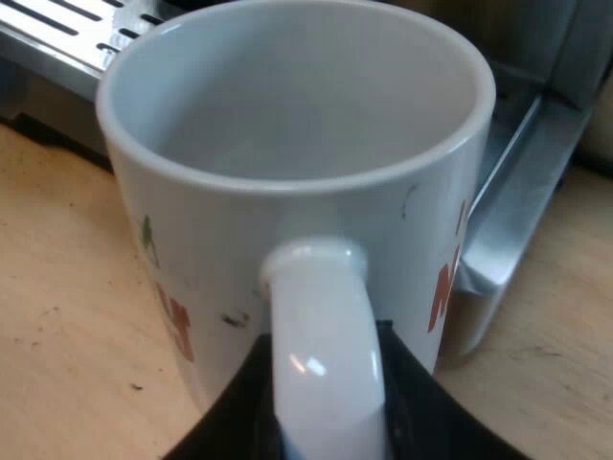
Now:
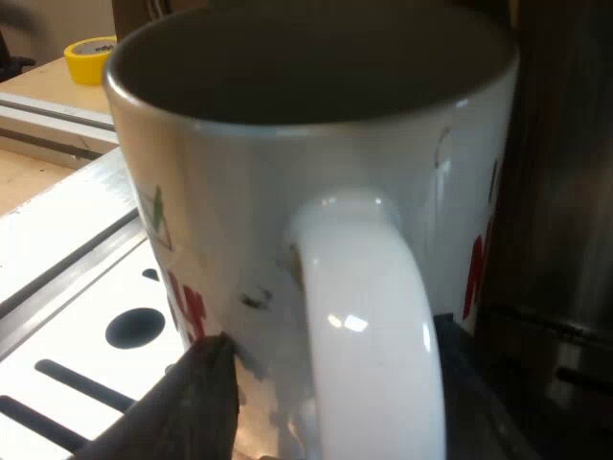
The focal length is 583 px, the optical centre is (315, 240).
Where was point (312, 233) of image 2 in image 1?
moved
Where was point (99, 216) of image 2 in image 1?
out of view
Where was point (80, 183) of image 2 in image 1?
out of view
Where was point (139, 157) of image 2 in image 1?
moved
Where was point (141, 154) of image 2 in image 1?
moved
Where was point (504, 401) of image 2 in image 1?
on the gripper
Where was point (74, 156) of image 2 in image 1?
out of view
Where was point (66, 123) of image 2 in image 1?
out of view
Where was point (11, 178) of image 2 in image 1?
out of view
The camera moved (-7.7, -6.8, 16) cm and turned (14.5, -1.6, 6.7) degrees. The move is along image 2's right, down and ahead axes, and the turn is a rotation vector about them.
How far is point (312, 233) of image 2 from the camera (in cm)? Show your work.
Match in image 1: it moved, so can't triangulate
Depth ~ 9.4 cm
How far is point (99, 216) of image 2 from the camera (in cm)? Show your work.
Match in image 1: out of view, so can't triangulate
Depth ~ 25.4 cm
